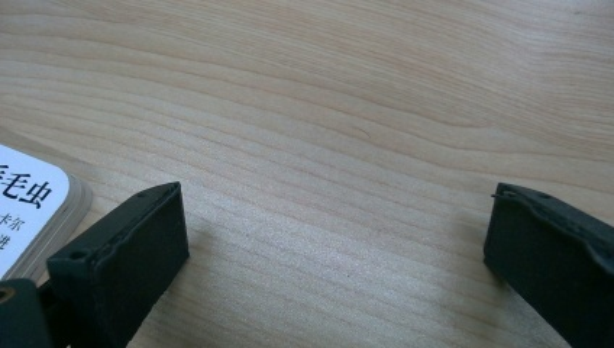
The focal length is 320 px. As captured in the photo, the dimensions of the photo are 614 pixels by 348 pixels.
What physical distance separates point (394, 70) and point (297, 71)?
0.04 m

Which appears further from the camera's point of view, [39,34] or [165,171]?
[39,34]

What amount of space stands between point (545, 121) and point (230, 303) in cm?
12.9

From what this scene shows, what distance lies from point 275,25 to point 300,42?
16 millimetres

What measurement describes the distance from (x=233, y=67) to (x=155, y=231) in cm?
8.4

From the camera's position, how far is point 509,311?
8.9 centimetres

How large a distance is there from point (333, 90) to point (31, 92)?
122 millimetres

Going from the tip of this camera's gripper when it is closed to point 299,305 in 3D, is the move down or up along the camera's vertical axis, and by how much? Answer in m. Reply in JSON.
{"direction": "down", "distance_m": 0.029}

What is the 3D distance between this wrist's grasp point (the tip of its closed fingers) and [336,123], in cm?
2.8

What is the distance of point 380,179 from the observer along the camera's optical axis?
0.11m

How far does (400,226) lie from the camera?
0.329 ft

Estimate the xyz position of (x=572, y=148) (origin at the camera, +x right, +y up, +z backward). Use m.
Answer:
(0.096, 0.009, -0.112)

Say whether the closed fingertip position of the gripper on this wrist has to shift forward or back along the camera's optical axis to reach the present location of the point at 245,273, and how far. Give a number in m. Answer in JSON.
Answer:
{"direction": "back", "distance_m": 0.018}

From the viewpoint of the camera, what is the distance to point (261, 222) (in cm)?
10.1

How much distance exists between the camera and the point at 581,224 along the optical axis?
0.210ft

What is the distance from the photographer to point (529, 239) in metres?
0.07

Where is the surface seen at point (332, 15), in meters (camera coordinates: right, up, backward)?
(0.012, 0.074, -0.145)

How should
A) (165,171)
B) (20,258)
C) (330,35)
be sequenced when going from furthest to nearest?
(330,35) → (165,171) → (20,258)

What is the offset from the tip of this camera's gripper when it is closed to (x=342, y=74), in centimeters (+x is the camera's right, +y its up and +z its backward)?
(0.6, 4.9, -1.7)

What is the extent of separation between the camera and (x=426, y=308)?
0.293 ft

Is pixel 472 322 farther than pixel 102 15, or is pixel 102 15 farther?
pixel 102 15

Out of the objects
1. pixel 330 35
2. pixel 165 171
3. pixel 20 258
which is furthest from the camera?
pixel 330 35

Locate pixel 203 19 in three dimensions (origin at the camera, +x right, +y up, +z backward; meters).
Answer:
(-0.047, 0.072, -0.145)

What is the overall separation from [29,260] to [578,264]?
0.13 m

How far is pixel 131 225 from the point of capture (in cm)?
6.3

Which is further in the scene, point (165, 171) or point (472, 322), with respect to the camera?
point (165, 171)

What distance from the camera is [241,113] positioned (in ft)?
0.40
